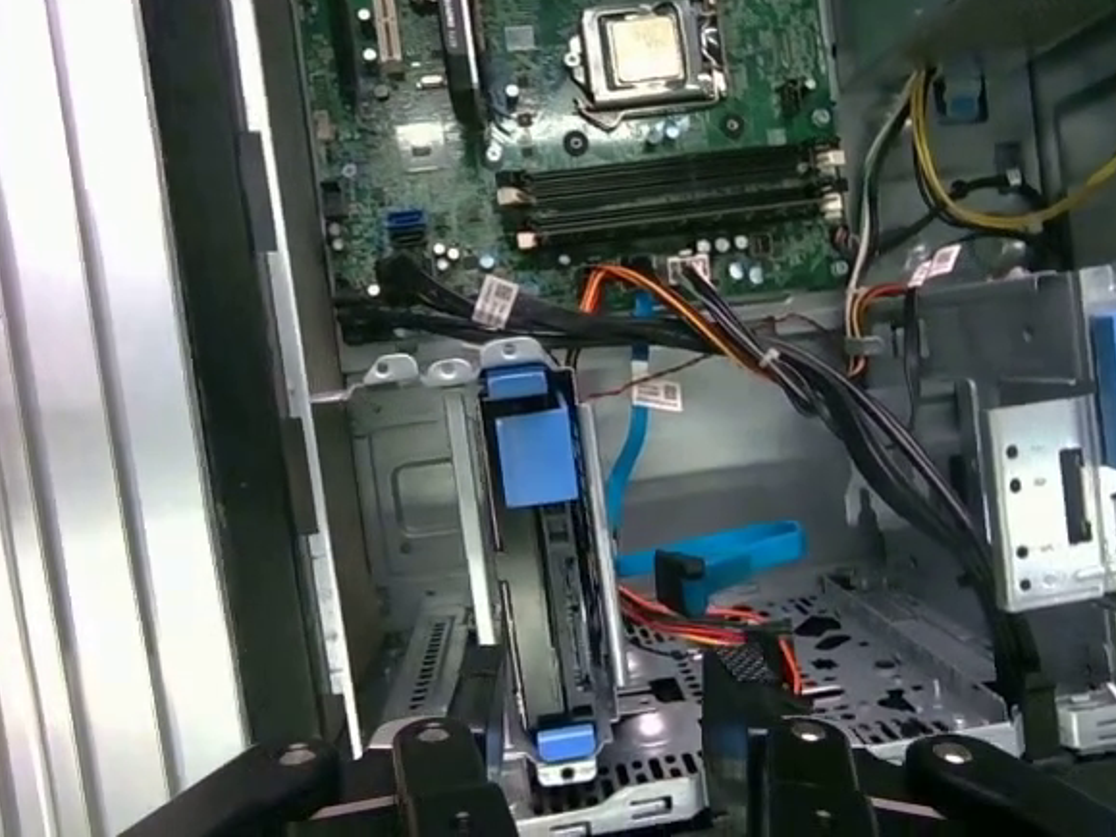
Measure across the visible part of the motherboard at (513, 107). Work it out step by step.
Physical size: about 24.6 cm
Edges: (311, 107), (833, 107)
Size in pixels = 833 - 311 = 522 px
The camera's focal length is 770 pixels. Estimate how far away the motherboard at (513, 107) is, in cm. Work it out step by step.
Depth = focal length * physical size / size in pixels = 770 * 24.6 / 522 = 36.3 cm
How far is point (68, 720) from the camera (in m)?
0.37
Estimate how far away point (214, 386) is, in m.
0.20
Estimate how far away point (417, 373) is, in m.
0.22
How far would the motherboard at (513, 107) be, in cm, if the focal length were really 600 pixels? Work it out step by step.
Depth = focal length * physical size / size in pixels = 600 * 24.6 / 522 = 28.3 cm
